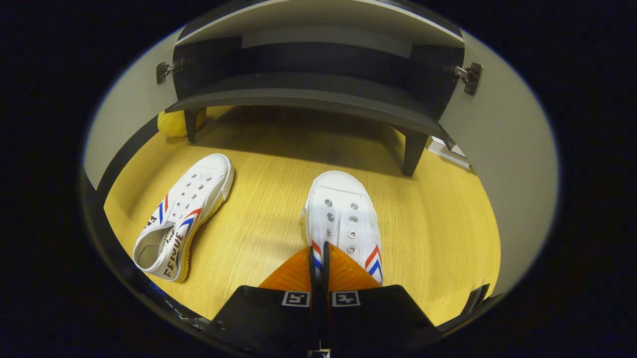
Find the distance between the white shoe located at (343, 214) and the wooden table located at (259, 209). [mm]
109 millimetres

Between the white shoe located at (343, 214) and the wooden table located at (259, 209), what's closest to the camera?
the white shoe

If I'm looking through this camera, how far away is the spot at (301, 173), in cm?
23.6 centimetres

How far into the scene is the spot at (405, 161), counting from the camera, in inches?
9.8 inches

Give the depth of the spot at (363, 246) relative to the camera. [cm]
13.5 centimetres

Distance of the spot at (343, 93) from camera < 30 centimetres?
yes

